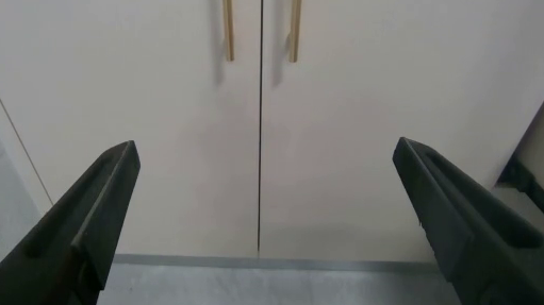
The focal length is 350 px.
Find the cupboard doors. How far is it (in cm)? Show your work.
Position in the image: (382, 130)
Opposite edges: (263, 116), (533, 116)
Apparent size = 533 - 263 = 270 px
Actual size ~ 40.0 cm
Distance from the camera = focal length * actual size / apparent size = 350 * 40.0 / 270 = 51.9 cm
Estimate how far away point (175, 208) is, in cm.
67.6
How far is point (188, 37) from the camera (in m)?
0.460
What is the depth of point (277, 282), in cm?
84.3
